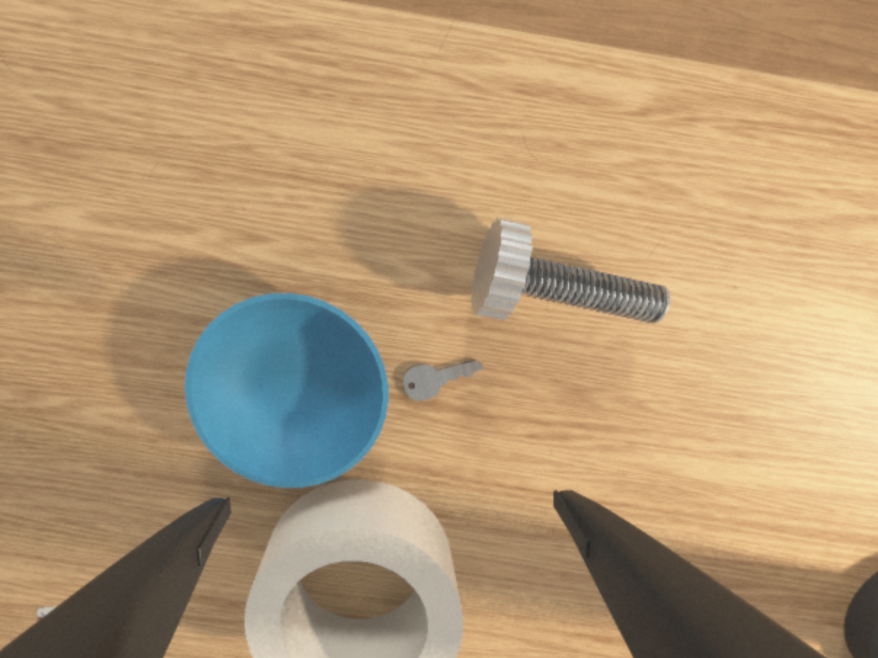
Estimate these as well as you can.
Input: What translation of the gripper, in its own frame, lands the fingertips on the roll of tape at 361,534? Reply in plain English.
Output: 14 millimetres to the left, 59 millimetres down and 71 millimetres forward in the gripper frame.
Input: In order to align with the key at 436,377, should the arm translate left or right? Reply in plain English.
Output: I'd say right.
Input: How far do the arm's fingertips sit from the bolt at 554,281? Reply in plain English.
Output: approx 132 millimetres
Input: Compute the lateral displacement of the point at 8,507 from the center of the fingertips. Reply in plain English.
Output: Maybe 226 millimetres to the left.
